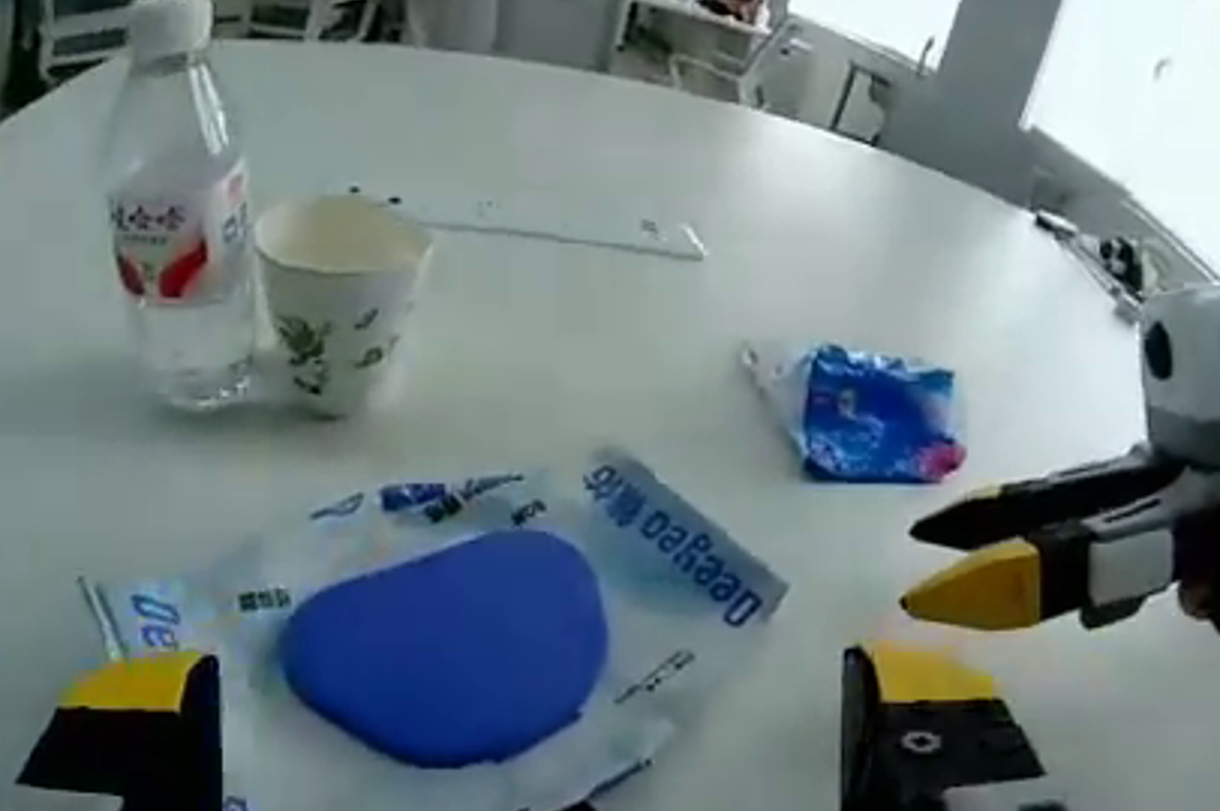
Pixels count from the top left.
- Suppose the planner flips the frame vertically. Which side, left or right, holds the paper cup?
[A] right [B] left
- B
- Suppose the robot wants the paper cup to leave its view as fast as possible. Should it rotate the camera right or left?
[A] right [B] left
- A
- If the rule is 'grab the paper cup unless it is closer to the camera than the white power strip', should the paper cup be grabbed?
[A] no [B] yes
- A
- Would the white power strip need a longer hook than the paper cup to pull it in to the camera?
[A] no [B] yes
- B
